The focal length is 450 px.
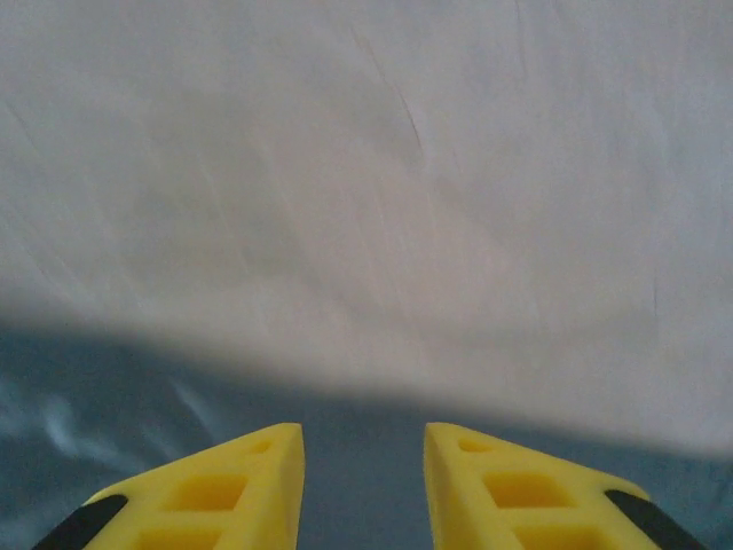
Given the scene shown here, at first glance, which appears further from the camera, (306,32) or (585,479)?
(306,32)

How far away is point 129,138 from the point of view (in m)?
0.142

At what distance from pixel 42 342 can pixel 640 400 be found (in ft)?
0.979

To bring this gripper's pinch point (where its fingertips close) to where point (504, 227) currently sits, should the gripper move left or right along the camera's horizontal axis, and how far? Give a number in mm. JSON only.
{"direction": "right", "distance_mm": 63}

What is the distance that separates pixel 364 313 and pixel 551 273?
0.094 m

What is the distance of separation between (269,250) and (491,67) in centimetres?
11.1

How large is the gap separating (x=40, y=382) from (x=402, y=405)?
142 mm

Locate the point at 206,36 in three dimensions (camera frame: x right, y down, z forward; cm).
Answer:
(-4.8, -7.6, 14.1)

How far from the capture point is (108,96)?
0.450 ft

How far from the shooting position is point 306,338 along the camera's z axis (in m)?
0.182

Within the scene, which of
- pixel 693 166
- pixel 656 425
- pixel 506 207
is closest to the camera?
pixel 506 207

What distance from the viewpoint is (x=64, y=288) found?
0.148 metres

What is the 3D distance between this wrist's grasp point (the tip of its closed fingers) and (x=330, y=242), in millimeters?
95

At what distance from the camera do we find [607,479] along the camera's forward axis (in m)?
0.067

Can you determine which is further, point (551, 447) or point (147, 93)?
point (551, 447)

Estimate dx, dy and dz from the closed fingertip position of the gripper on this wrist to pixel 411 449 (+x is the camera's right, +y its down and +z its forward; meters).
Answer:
(0.024, 0.048, 0.122)

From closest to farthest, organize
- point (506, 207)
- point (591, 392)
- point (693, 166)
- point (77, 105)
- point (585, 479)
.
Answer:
point (585, 479) → point (77, 105) → point (506, 207) → point (693, 166) → point (591, 392)

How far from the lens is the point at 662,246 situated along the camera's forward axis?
0.232 meters

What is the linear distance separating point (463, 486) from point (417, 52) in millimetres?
149

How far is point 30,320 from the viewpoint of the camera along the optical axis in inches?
5.82

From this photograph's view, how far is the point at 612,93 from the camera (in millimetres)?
195

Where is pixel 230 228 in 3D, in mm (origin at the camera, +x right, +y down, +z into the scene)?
(-46, -17, 160)

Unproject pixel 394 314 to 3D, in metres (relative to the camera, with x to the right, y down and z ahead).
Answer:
(0.015, 0.016, 0.192)

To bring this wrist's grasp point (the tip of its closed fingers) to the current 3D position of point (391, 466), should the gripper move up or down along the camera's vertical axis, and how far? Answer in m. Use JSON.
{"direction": "down", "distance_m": 0.056}

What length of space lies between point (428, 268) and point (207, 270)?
0.291 ft

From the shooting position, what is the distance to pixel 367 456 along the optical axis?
0.208m

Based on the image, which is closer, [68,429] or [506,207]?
[68,429]
